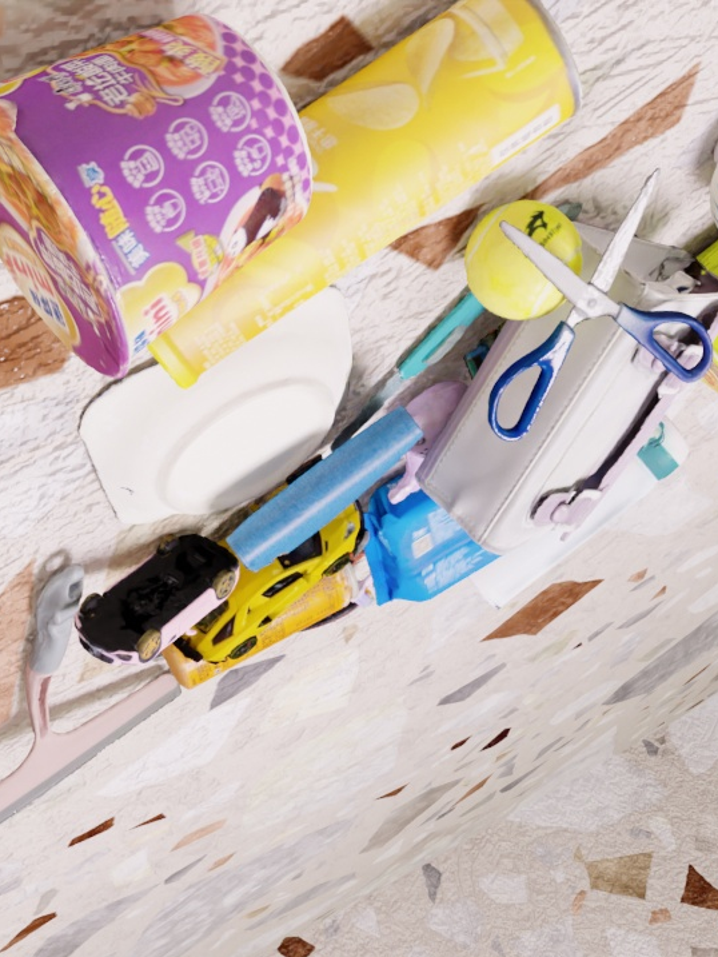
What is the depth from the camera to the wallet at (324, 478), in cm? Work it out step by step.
Edges: (237, 559), (415, 420)
True span parallel to the image plane ≈ 13.8 cm
Apparent span = √((415 − 237)² + (559 − 420)²) = 226 px
Focal length ≈ 1220 px
Distance from the camera = focal length × true span ÷ apparent span = 1220 × 13.8 ÷ 226 = 74.5 cm
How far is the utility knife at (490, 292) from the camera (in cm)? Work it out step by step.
Edges: (500, 206), (345, 442)
True span parallel to the image plane ≈ 17.5 cm
Apparent span = √((500 − 345)² + (442 − 206)²) = 282 px
Distance from the camera = focal length × true span ÷ apparent span = 1220 × 17.5 ÷ 282 = 75.7 cm
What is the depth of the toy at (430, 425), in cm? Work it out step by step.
Edges: (445, 381), (390, 502)
True span parallel to the image plane ≈ 9.1 cm
Apparent span = √((445 − 390)² + (502 − 381)²) = 133 px
Distance from the camera = focal length × true span ÷ apparent span = 1220 × 9.1 ÷ 133 = 83.5 cm
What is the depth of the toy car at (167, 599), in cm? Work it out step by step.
Edges: (87, 652), (229, 549)
True span parallel to the image plane ≈ 10.9 cm
Apparent span = √((229 − 87)² + (652 − 549)²) = 175 px
Distance from the camera = focal length × true span ÷ apparent span = 1220 × 10.9 ÷ 175 = 76.0 cm
